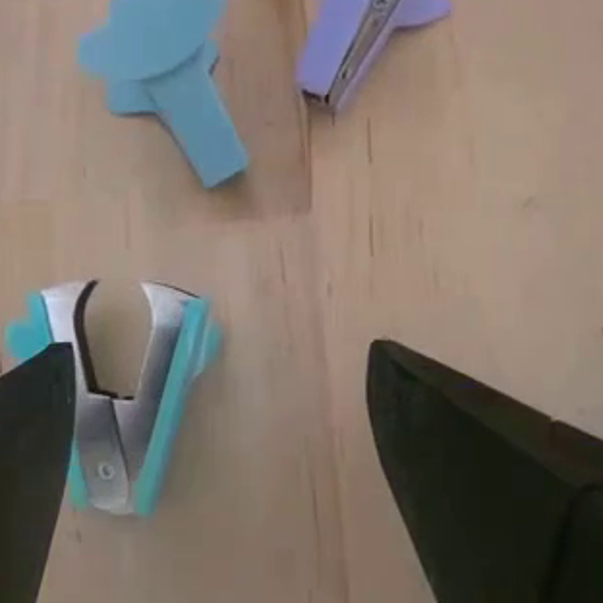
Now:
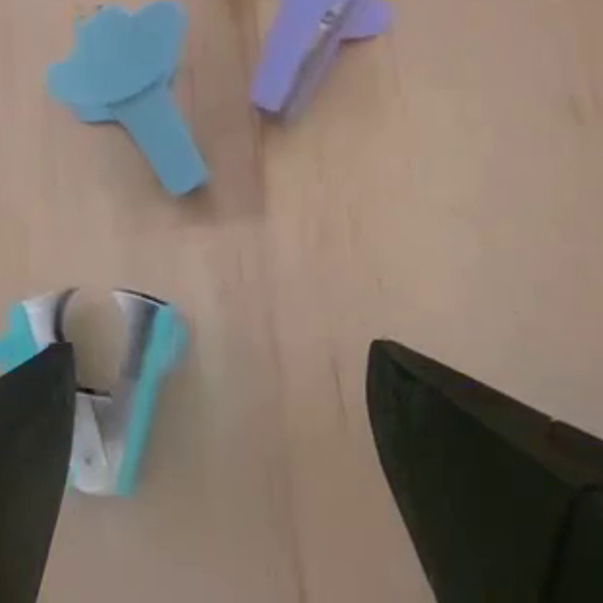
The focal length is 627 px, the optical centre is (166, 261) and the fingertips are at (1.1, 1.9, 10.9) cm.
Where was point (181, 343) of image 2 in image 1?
[214, 342]
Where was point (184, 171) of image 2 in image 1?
[222, 158]
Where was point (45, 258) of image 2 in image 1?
[70, 251]
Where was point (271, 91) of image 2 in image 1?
[318, 70]
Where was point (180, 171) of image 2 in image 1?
[217, 159]
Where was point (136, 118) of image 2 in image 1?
[171, 101]
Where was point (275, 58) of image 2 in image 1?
[324, 37]
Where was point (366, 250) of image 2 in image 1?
[421, 246]
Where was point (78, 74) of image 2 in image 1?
[109, 47]
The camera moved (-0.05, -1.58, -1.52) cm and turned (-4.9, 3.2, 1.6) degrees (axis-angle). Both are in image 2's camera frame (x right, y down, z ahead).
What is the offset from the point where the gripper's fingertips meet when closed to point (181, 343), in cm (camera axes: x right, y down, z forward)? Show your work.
In image 1: (214, 342)
Lens distortion: small
Without the rotation = (214, 342) rotated by (4.9, -3.2, -1.6) degrees = (180, 287)
Parallax in y = 287 - 343 = -56 px
Pixels from centre = 287 - 261 = 26 px
Depth = (focal length * move down - pixels from centre * move ahead) / parallax = (627 * (-1.58) - 26 * (-1.52)) / (-56) = (-990.66 - (-39.52)) / (-56) = -951.14 / (-56) = 17.0 cm
Right of the camera = (x - centre x) * depth / focal length = (181 - 166) * 17.0 / 627 = 0.4 cm
Down from the camera = (y - centre y) * depth / focal length = (343 - 261) * 17.0 / 627 = 2.2 cm
Offset = (right, down, depth) - fingertips = (0.4, 2.2, 17.0) - (1.1, 1.9, 10.9) = (-0.7, 0.3, 6.1) cm
If I closed now, would that point be between the fingertips? no
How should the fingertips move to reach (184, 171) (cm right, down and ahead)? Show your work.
In image 1: (222, 158)
Lens distortion: small
Without the rotation = (222, 158) rotated by (4.9, -3.2, -1.6) degrees = (184, 101)
Parallax in y = 101 - 171 = -70 px
Pixels from centre = 101 - 261 = -160 px
Depth = (focal length * move down - pixels from centre * move ahead) / parallax = (627 * (-1.58) - (-160) * (-1.52)) / (-70) = (-990.66 - 243.2) / (-70) = -1233.86 / (-70) = 17.6 cm
Right of the camera = (x - centre x) * depth / focal length = (184 - 166) * 17.6 / 627 = 0.5 cm
Down from the camera = (y - centre y) * depth / focal length = (171 - 261) * 17.6 / 627 = -2.5 cm
Offset = (right, down, depth) - fingertips = (0.5, -2.5, 17.6) - (1.1, 1.9, 10.9) = (-0.6, -4.4, 6.7) cm
If I closed now, would that point be between the fingertips? no
